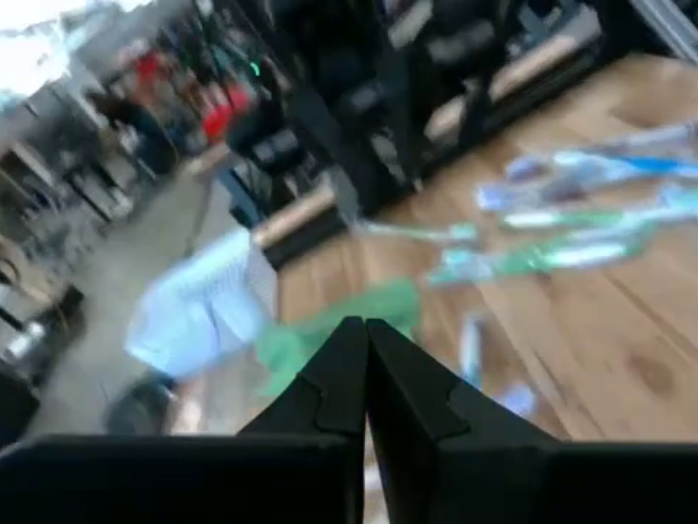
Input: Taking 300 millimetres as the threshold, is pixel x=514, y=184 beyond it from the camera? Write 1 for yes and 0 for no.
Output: 1
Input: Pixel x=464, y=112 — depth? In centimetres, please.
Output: Estimated at 65 centimetres.
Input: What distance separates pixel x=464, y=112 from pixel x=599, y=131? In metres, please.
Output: Roughly 0.17 metres in a straight line.
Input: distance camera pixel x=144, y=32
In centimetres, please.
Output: About 479 centimetres from the camera.
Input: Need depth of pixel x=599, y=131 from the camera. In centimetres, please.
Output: It's 54 centimetres away.
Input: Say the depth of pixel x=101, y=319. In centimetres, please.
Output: Estimated at 395 centimetres.
